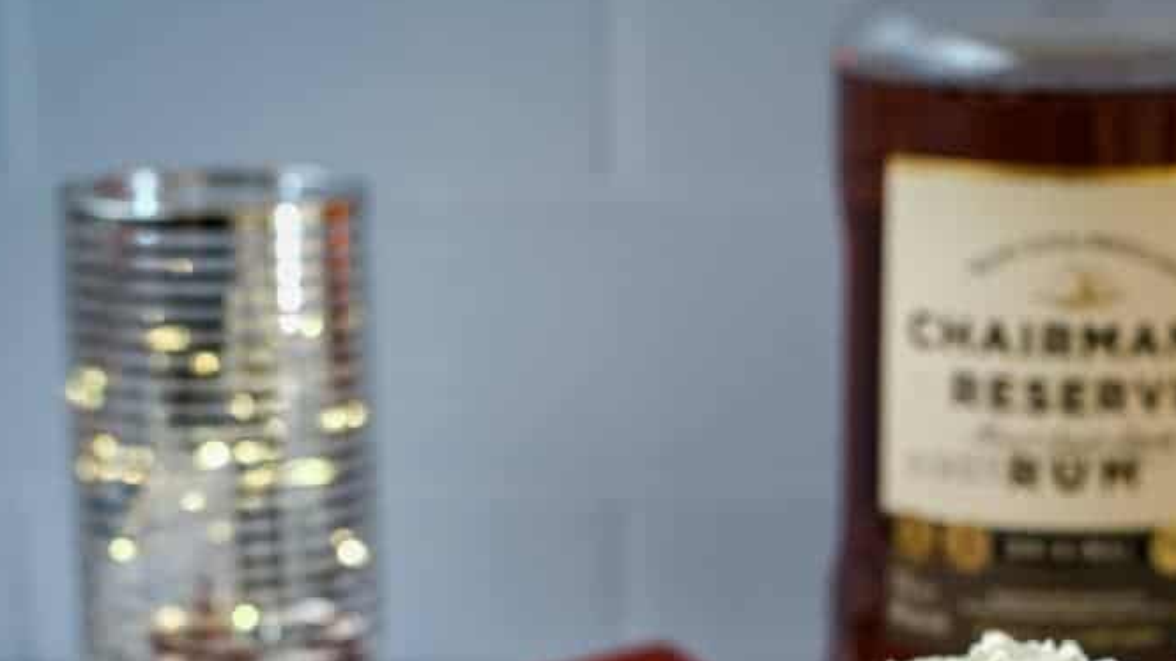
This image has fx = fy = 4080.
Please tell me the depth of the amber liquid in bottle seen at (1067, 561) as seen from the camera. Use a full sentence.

The estimated depth of the amber liquid in bottle seen at (1067, 561) from the camera is 90 cm.

